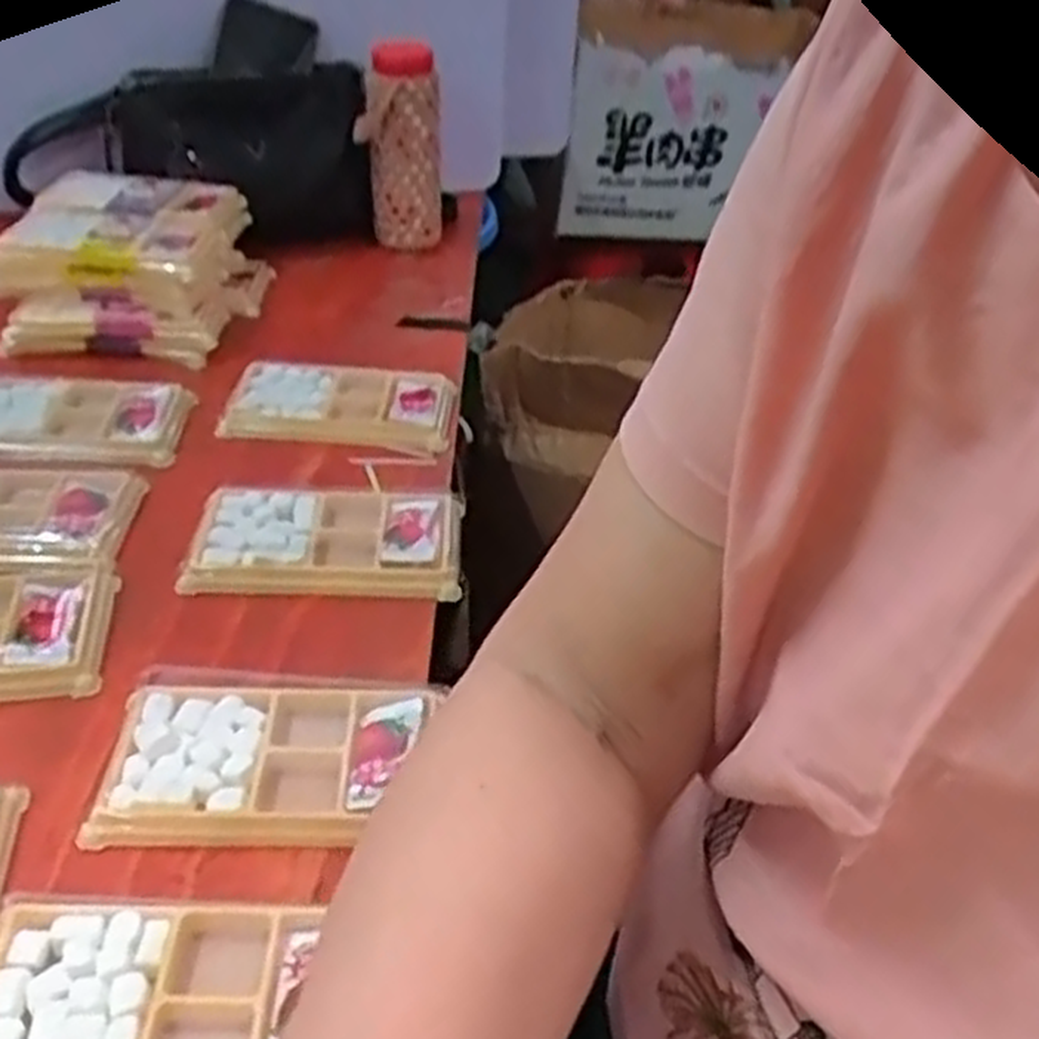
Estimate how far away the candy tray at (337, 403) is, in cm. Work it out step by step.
Endpoints: (230, 395), (453, 416)
Physical size ≈ 14.1 cm
Size in pixels = √((453 - 230)² + (416 - 395)²) = 224 px
Focal length ≈ 1060 px
Depth = focal length · physical size / size in pixels = 1060 · 14.1 / 224 = 66.7 cm
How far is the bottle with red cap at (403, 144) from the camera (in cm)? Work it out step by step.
Endpoints: (394, 39), (399, 250)
Physical size ≈ 17.3 cm
Size in pixels = √((399 - 394)² + (250 - 39)²) = 211 px
Depth = focal length · physical size / size in pixels = 1060 · 17.3 / 211 = 86.9 cm
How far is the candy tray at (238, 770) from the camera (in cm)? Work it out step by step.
Endpoints: (76, 843), (444, 693)
Physical size ≈ 16.2 cm
Size in pixels = √((444 - 76)² + (843 - 693)²) = 397 px
Depth = focal length · physical size / size in pixels = 1060 · 16.2 / 397 = 43.3 cm
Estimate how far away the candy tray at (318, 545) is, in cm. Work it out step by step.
Endpoints: (191, 541), (459, 550)
Physical size ≈ 14.0 cm
Size in pixels = √((459 - 191)² + (550 - 541)²) = 268 px
Depth = focal length · physical size / size in pixels = 1060 · 14.0 / 268 = 55.4 cm
